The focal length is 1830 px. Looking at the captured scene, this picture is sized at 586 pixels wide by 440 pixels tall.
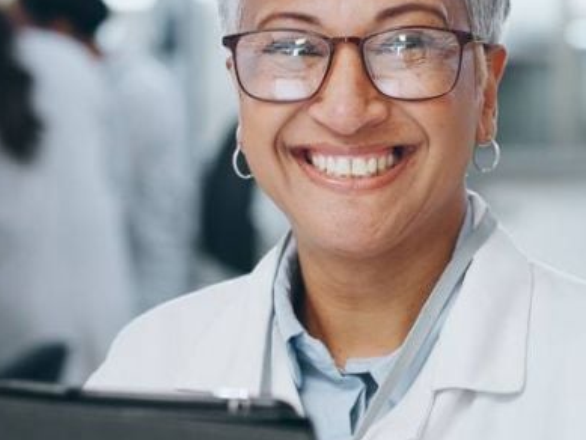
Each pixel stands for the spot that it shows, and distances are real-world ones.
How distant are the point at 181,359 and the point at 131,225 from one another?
3256mm

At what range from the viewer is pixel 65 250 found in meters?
3.52

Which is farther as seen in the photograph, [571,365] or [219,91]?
[219,91]

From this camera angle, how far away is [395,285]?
4.05 feet

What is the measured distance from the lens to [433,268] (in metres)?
1.24

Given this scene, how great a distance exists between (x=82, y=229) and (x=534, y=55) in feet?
20.3

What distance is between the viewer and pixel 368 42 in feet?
3.70

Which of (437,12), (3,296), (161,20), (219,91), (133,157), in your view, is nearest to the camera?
(437,12)

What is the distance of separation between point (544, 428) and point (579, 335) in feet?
0.22

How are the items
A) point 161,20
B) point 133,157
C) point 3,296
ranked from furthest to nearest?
point 161,20 → point 133,157 → point 3,296

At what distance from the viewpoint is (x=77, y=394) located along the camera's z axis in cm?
94

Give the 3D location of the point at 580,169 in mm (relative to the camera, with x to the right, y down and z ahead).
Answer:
(1471, -259, 9326)

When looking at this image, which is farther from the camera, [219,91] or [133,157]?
[219,91]

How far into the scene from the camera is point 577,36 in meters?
9.39

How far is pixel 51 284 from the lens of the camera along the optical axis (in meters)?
3.49

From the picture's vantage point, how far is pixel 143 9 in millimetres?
6315

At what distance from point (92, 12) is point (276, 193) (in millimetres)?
3158

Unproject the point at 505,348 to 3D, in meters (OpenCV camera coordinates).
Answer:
(0.13, 0.08, 1.16)

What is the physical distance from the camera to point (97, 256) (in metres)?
3.60

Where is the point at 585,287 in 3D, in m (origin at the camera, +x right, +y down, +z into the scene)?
(0.19, 0.04, 1.20)

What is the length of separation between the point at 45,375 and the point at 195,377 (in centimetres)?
115

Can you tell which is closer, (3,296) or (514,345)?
(514,345)

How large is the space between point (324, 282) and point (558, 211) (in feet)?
23.9
